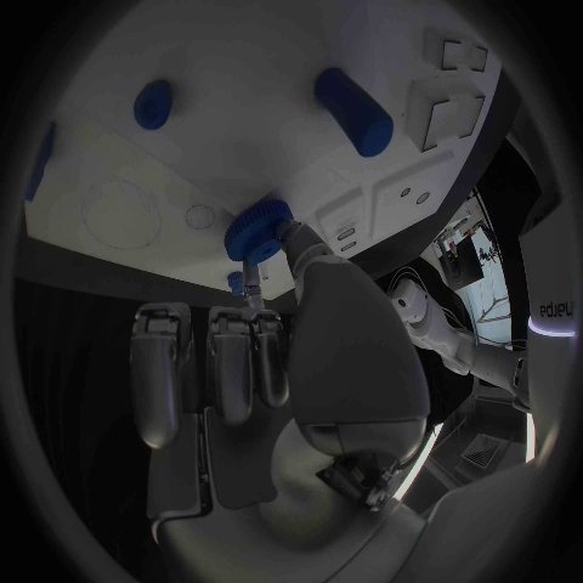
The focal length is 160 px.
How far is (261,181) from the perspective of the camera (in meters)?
0.091

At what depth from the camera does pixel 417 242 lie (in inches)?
14.39

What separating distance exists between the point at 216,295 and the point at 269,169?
209 millimetres

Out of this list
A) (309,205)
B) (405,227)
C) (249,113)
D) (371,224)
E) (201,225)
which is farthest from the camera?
(405,227)

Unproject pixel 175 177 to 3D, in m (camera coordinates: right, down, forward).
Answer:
(-0.069, -0.056, 0.078)

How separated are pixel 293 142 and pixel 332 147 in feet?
0.082

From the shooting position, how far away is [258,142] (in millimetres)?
69

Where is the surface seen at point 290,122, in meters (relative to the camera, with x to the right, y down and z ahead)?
(0.002, -0.066, 0.064)

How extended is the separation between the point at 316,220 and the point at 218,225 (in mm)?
99

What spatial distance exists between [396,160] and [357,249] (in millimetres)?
158

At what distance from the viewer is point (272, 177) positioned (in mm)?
91

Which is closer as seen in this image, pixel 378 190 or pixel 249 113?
pixel 249 113

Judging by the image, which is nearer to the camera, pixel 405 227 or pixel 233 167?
pixel 233 167

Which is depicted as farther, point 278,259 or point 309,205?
point 278,259

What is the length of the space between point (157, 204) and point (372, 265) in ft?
1.494

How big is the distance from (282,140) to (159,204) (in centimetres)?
8.8

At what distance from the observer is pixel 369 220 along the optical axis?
0.631ft

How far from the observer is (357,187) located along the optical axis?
0.139 m

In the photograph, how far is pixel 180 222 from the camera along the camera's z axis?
0.107 m

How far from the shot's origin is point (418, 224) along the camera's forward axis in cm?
25.8

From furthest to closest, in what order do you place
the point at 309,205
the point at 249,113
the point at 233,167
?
the point at 309,205 → the point at 233,167 → the point at 249,113

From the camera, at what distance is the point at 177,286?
18.6 centimetres

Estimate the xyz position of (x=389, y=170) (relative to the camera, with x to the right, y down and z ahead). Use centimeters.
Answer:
(9.9, -9.3, 12.5)
